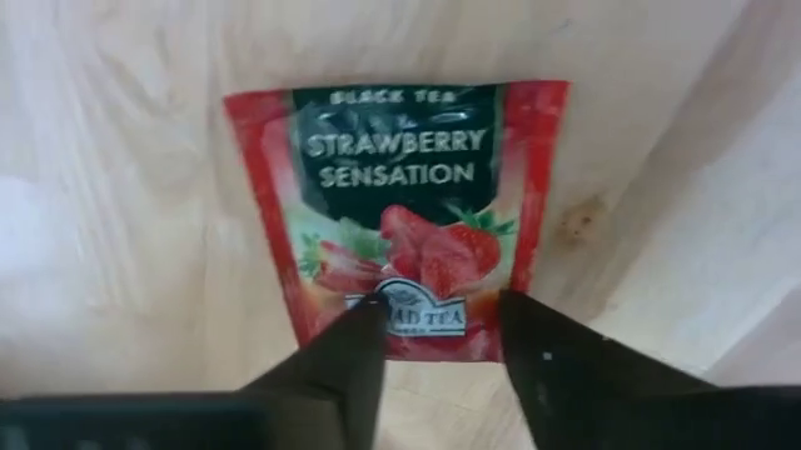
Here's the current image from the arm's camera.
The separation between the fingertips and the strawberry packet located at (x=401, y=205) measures 3.3 centimetres.
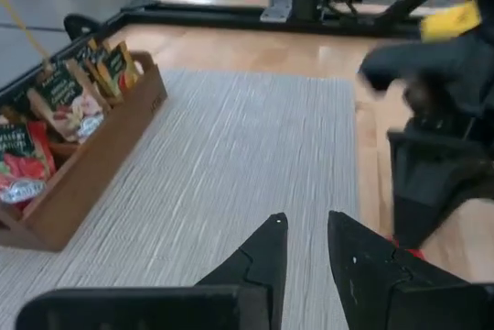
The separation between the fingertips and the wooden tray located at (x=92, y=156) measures 25.1 centimetres.
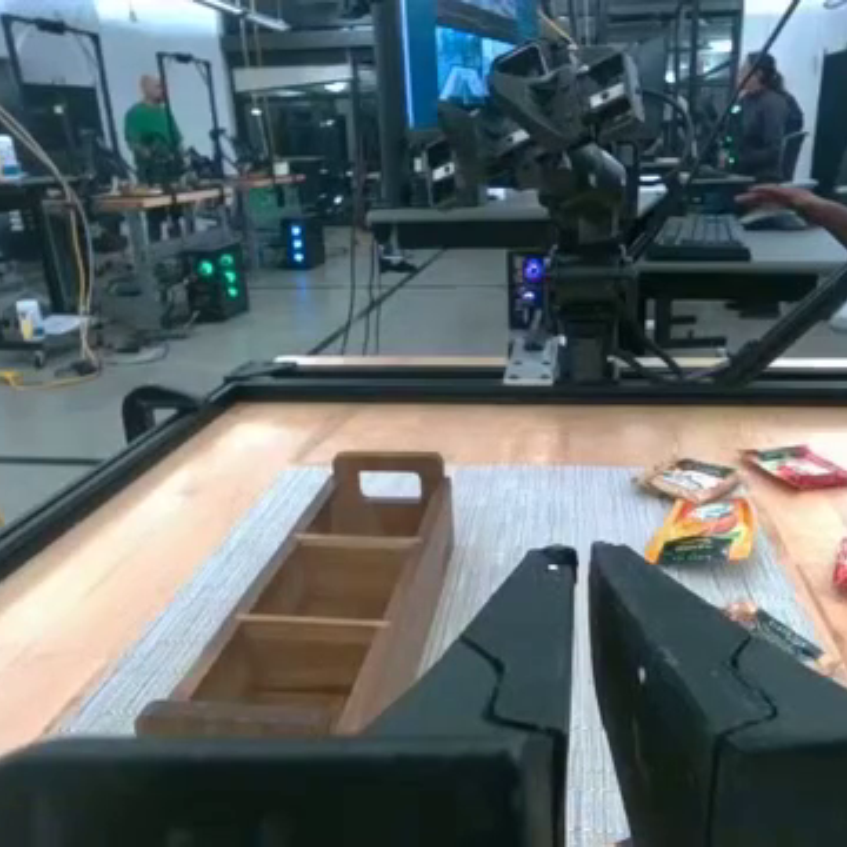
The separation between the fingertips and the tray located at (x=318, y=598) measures 31.9 centimetres.
